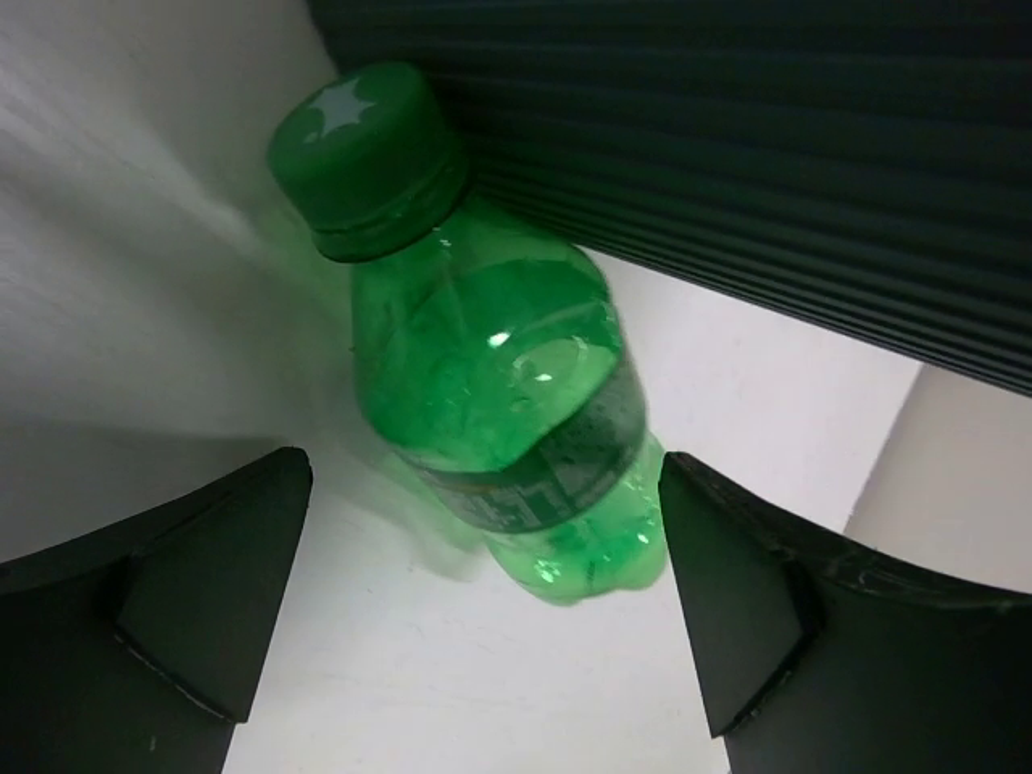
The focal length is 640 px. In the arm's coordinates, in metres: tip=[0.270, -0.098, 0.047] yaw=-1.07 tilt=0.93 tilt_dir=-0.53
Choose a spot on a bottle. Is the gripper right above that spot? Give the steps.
Bottle: at (495, 378)
Where the gripper would land: (481, 464)
Gap right in the picture ~ -0.012 m (measured in the arm's xy plane; from this camera angle, the point appears right of the landing spot)
Gap up in the picture ~ 0.032 m
Picture right, in the arm's axes = (cos(yaw), sin(yaw)) = (cos(-1.07), sin(-1.07)) = (0.480, -0.877)
Picture up, in the arm's axes = (-sin(yaw), cos(yaw)) = (0.877, 0.480)
Move = gap right * picture right + gap up * picture up = -0.012 * (0.480, -0.877) + 0.032 * (0.877, 0.480) = (0.022, 0.026) m
Goal = tip + move = (0.270, -0.098) + (0.022, 0.026) = (0.292, -0.072) m
Distance to move = sqrt(0.022**2 + 0.026**2) = 0.034 m
Lined up (within 0.02 m)? 0.034 >= 0.02, so no
